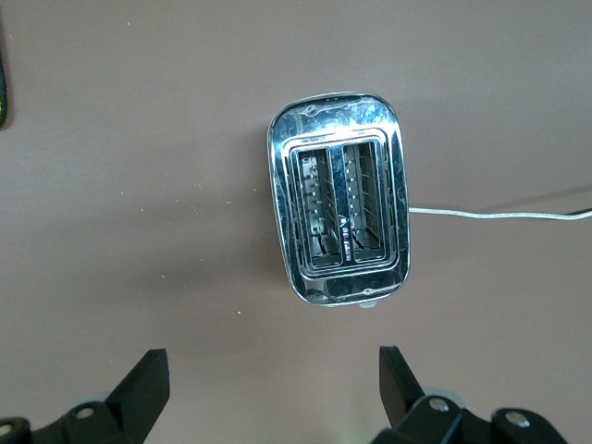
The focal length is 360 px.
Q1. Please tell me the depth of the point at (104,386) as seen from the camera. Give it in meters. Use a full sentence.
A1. The point at (104,386) has a depth from the camera of 0.653 meters.

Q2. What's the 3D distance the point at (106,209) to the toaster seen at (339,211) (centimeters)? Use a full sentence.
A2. In the real scene, the point at (106,209) and the toaster seen at (339,211) are separated by 39.8 centimeters, point to point.

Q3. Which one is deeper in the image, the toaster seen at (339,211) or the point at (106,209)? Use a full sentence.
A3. Between the point at (106,209) and the toaster seen at (339,211), the one lying at greater depth is the point at (106,209).

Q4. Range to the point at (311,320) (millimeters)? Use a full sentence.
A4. The point at (311,320) sits 639 millimeters from the camera.

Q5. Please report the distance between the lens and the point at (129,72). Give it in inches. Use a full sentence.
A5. Measured from the camera, the point at (129,72) is 21.6 inches away.

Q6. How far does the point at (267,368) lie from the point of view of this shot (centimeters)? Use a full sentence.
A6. In this image, the depth of the point at (267,368) is roughly 65.6 centimeters.

